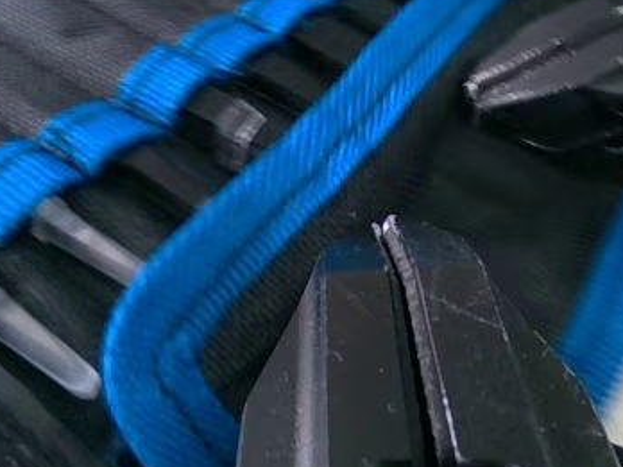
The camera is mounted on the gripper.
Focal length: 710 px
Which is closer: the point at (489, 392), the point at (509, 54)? the point at (489, 392)
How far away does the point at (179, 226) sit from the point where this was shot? 10.3 cm
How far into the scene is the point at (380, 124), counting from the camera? 11.6 cm
